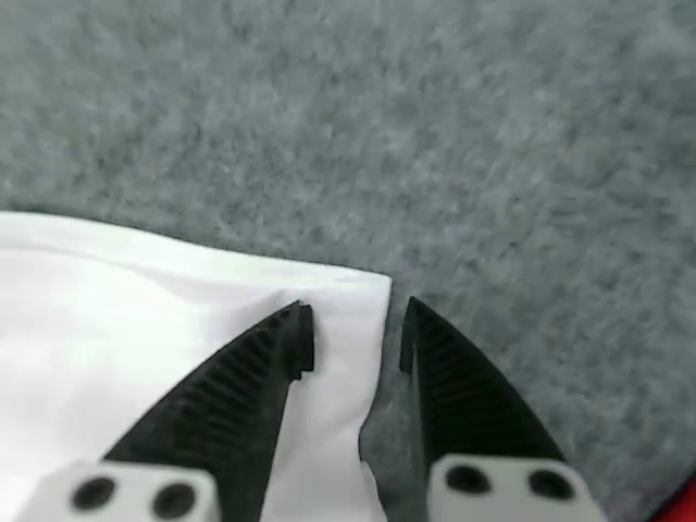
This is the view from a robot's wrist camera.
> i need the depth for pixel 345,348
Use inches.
~5 inches
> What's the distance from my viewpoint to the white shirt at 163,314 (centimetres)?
~12 centimetres
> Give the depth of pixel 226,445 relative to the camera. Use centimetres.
~8 centimetres
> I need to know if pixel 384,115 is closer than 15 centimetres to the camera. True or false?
True
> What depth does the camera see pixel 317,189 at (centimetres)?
~12 centimetres
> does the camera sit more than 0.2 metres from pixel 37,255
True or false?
False
